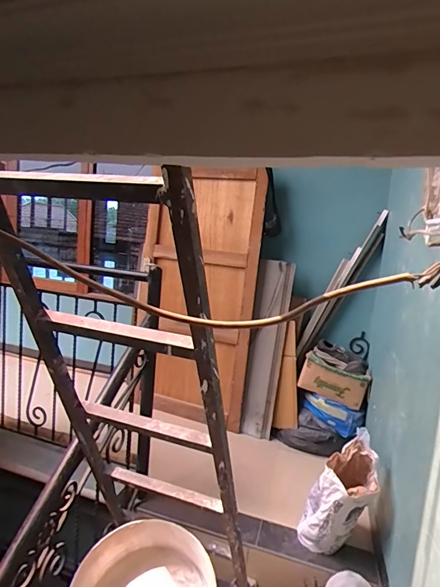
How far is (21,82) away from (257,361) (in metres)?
2.316

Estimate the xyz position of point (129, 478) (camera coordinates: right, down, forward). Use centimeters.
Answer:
(-31.2, 63.3, 131.9)

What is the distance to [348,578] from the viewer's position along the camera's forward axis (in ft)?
4.937

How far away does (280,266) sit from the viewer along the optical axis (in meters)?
2.466

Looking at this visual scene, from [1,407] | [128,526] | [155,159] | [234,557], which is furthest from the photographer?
[1,407]

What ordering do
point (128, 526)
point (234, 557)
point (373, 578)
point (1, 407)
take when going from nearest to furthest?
point (128, 526), point (234, 557), point (373, 578), point (1, 407)

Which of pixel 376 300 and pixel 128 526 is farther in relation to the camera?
pixel 376 300

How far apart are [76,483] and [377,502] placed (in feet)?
4.050

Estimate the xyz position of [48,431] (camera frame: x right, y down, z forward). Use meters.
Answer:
(-0.953, 0.763, 2.100)

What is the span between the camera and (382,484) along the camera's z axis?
161.0cm

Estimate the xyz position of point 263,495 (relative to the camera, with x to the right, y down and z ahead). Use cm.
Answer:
(26.5, 123.1, 238.3)

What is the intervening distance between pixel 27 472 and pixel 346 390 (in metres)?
1.800

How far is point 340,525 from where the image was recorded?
154.9cm

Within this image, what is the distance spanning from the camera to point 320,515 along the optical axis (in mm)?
1573

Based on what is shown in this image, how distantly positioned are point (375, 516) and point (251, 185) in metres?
1.874

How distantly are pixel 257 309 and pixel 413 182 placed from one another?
1.206 metres

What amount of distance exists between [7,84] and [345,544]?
196.8 cm

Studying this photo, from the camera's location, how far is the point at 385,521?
5.222 feet

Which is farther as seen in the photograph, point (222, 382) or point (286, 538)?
point (222, 382)

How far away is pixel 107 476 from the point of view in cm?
135.2

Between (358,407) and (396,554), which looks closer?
(396,554)

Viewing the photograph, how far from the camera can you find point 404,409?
148.8 cm

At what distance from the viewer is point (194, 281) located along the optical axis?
0.680 meters
